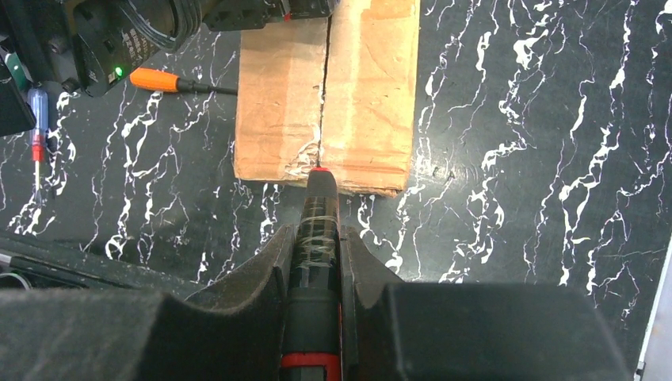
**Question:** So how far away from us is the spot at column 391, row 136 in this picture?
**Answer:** Roughly 24.6 centimetres.

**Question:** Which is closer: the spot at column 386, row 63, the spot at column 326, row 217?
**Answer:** The spot at column 326, row 217.

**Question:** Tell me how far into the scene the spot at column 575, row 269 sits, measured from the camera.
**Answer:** Roughly 44.6 centimetres.

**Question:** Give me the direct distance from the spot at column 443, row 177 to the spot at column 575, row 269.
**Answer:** Roughly 21.0 centimetres.

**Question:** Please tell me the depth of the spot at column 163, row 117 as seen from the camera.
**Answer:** Roughly 48.2 centimetres.

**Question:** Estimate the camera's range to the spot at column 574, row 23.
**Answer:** Roughly 44.6 centimetres.

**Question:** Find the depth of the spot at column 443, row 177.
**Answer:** Roughly 45.7 centimetres.

